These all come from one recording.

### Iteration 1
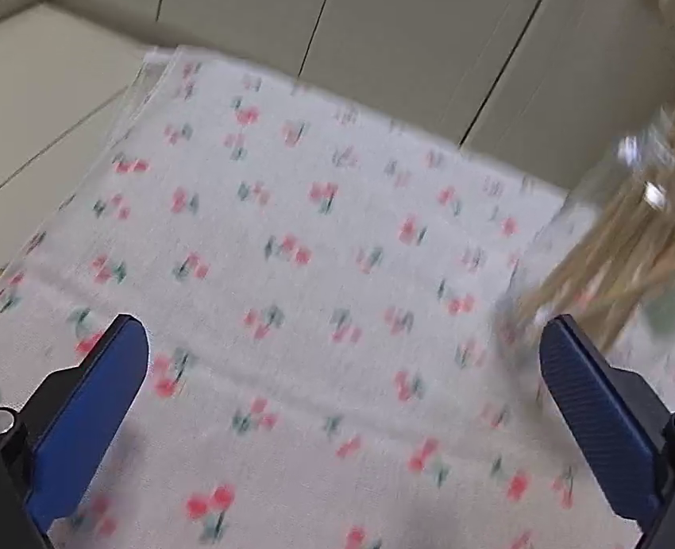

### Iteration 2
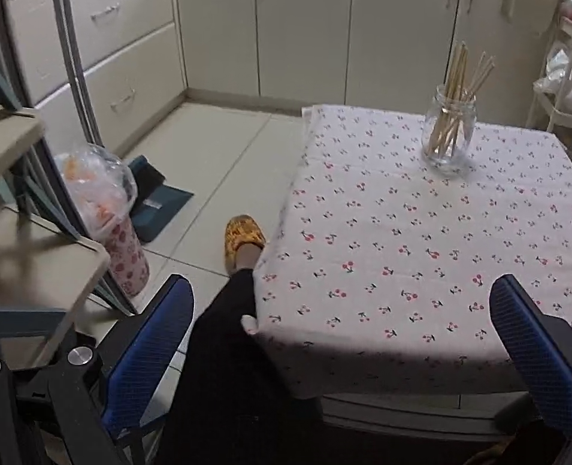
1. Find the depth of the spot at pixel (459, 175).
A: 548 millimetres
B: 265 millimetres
A
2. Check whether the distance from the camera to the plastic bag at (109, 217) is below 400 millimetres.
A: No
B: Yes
A
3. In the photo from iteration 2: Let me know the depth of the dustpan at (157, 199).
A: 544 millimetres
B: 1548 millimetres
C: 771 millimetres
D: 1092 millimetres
D
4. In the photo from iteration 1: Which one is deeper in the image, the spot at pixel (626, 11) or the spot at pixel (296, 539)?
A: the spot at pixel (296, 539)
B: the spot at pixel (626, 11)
B
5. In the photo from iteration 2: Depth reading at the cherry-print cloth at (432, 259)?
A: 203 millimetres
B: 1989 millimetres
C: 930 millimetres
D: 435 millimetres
D
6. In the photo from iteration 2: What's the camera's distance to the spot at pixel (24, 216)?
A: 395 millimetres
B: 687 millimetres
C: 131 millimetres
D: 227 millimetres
A
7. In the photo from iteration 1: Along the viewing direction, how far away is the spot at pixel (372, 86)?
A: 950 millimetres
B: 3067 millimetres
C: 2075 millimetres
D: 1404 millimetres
A
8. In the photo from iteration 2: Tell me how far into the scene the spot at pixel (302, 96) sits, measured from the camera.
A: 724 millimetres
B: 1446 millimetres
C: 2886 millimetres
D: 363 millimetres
B
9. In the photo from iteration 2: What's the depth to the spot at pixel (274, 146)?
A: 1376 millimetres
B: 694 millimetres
A
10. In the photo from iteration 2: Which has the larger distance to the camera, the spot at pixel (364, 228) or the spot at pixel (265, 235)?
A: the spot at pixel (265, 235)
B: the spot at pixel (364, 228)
A
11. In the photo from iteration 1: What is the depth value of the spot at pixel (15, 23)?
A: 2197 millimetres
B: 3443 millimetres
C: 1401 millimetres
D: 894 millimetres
D
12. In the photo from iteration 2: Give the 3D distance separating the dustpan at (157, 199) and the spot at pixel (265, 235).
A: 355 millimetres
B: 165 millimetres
A
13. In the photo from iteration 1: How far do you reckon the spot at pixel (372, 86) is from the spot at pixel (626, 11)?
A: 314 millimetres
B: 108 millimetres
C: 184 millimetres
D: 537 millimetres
D
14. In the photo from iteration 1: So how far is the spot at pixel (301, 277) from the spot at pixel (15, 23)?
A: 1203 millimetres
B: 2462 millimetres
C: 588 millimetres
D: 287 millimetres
A
